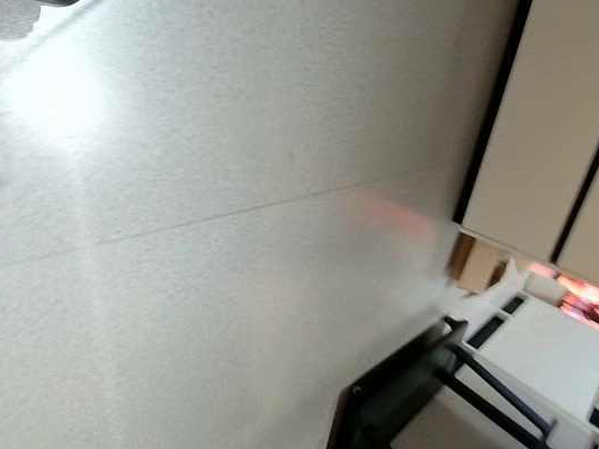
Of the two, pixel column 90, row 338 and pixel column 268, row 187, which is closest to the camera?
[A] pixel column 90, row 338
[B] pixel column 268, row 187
[A] pixel column 90, row 338
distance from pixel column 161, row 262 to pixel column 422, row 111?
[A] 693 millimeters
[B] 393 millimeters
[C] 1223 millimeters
[A] 693 millimeters
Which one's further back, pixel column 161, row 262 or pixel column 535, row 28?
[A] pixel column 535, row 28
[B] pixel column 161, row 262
[A] pixel column 535, row 28
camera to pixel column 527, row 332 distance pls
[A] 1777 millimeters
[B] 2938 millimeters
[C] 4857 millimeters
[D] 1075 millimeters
[A] 1777 millimeters
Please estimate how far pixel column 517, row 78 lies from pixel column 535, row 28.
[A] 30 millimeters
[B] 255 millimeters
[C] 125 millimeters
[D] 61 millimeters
[C] 125 millimeters
